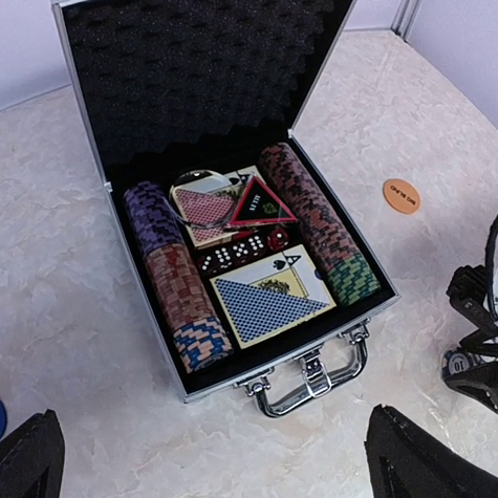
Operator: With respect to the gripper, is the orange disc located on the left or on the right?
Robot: right
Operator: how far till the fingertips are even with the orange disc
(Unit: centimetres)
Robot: 31.4 cm
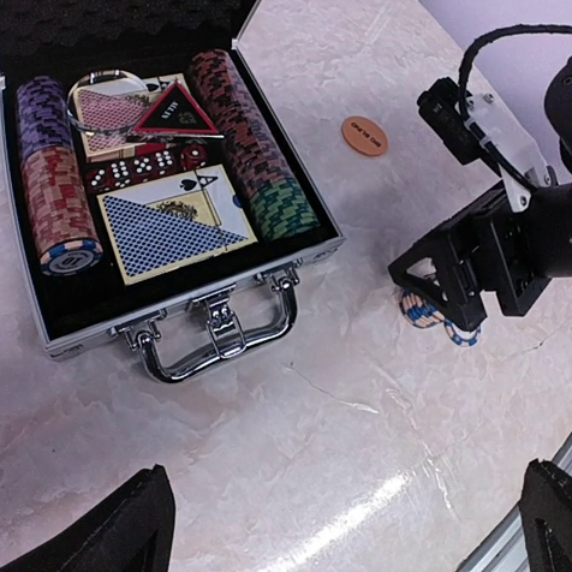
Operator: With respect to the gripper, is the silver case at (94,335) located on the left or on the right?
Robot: left
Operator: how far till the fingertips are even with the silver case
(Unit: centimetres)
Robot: 10.6 cm
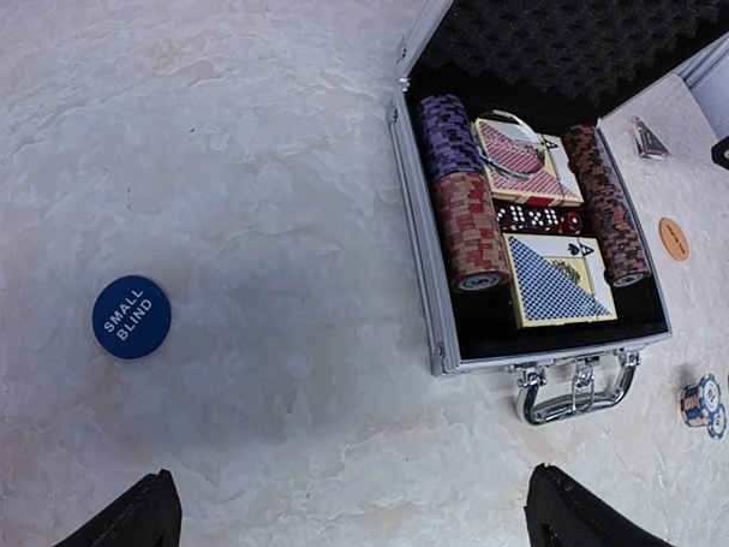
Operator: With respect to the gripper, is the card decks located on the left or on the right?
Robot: right
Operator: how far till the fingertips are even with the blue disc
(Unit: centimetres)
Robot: 13.0 cm
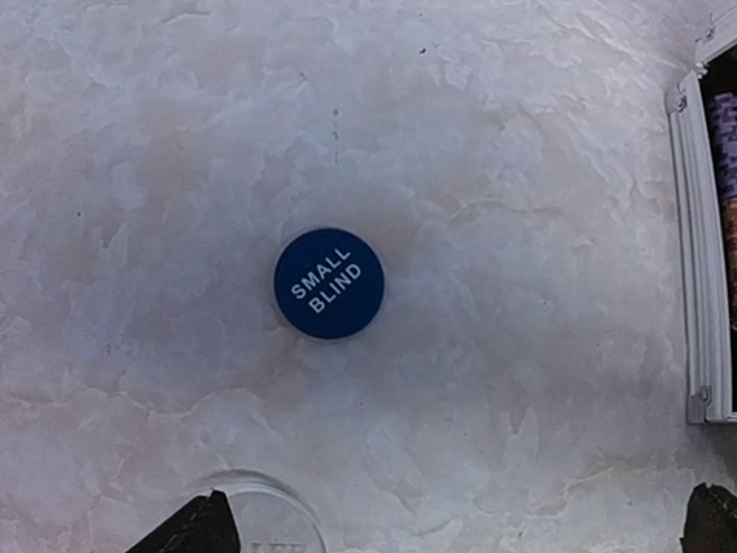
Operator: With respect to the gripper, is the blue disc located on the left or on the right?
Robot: left
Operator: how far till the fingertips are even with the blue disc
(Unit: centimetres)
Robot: 14.2 cm
